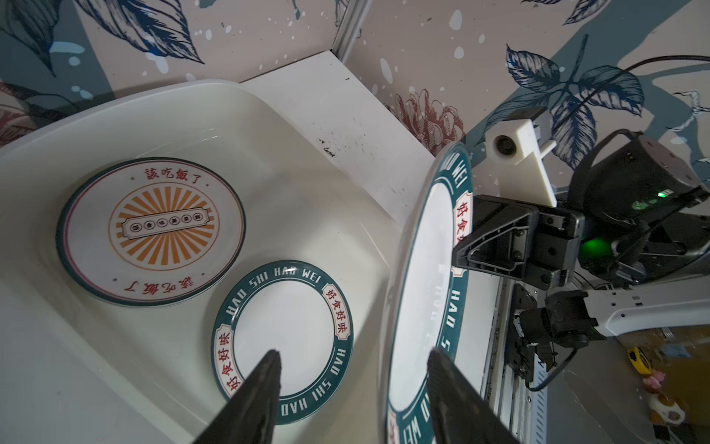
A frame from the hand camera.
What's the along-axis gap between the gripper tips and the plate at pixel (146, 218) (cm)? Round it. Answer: 22 cm
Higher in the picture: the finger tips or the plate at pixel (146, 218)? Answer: the plate at pixel (146, 218)
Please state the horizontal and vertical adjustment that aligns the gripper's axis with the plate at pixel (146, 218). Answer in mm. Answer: left by 252 mm, then down by 52 mm
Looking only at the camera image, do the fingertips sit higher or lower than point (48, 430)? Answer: higher
